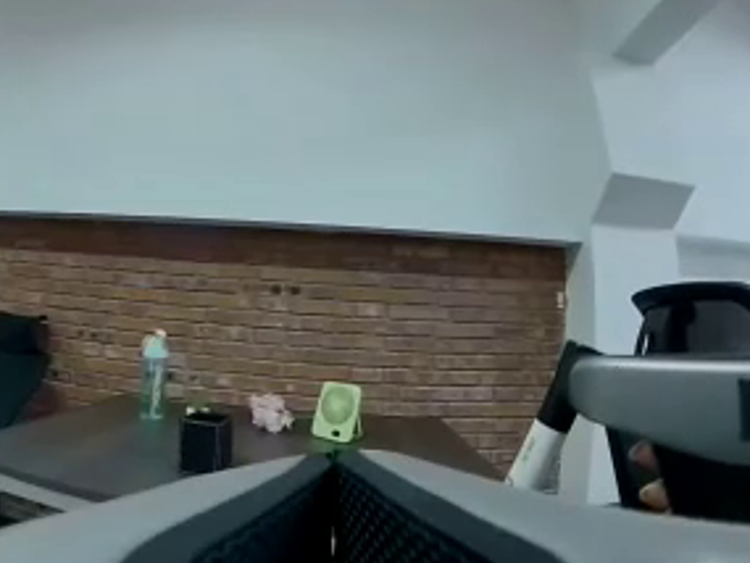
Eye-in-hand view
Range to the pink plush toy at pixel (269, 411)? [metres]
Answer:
1.150 meters
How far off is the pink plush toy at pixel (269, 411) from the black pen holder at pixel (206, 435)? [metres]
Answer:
0.399 meters
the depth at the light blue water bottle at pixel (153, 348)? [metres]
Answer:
1.163 meters
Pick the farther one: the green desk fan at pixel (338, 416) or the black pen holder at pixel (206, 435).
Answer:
The green desk fan
